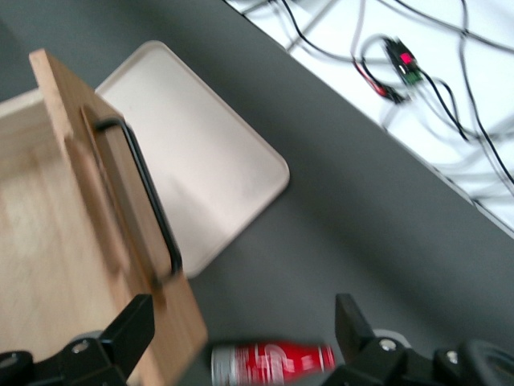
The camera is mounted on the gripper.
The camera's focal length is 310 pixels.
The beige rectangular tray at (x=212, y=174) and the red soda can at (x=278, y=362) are 0.324 meters apart.
